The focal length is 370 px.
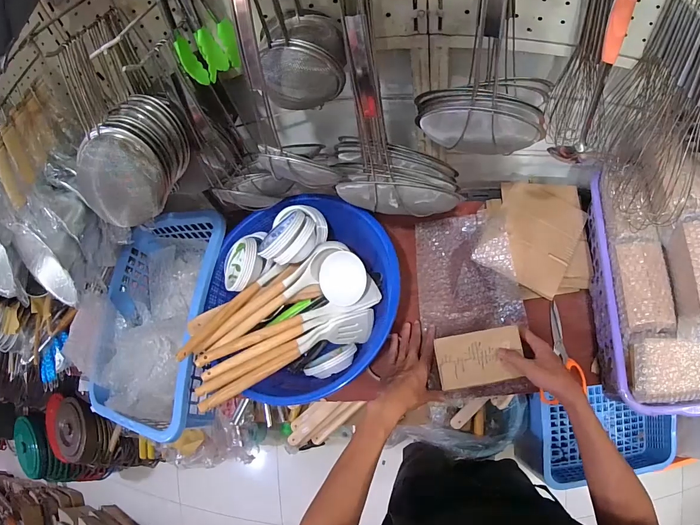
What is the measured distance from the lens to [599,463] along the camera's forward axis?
1.096 feet

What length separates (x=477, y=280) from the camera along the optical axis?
0.62m

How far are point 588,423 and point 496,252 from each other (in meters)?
0.32

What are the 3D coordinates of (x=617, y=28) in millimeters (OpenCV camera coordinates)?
(222, -232, 221)

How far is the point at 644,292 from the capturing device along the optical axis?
0.39 metres

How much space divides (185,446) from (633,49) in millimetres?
1362

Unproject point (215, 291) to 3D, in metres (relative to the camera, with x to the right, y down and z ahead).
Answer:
(-0.247, 0.045, 0.632)

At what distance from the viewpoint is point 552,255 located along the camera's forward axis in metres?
0.58

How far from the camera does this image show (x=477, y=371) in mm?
502

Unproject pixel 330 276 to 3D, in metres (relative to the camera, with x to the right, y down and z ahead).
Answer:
(-0.033, 0.022, 0.611)

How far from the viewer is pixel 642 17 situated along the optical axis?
0.28m

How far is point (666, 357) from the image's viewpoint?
0.35 m

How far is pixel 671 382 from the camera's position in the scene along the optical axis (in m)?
0.34

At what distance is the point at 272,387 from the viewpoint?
1.791 feet

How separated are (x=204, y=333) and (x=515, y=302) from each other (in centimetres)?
51.7

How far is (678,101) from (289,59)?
526 millimetres

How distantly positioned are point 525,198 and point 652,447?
0.82 metres
